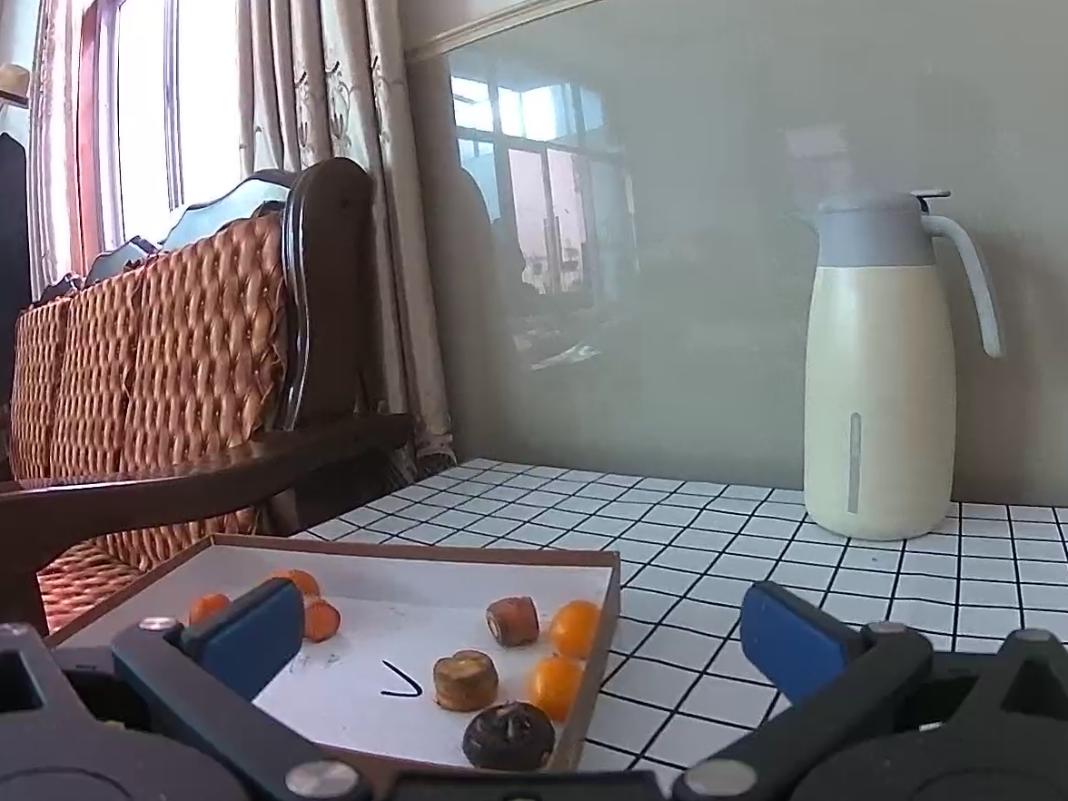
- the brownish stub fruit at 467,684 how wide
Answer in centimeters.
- 3.5 cm
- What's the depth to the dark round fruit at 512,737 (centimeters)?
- 28.8 cm
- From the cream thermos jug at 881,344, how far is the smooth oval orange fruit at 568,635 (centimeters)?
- 31.7 cm
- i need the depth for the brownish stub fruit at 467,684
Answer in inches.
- 13.6 in
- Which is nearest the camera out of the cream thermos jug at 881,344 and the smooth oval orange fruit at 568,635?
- the smooth oval orange fruit
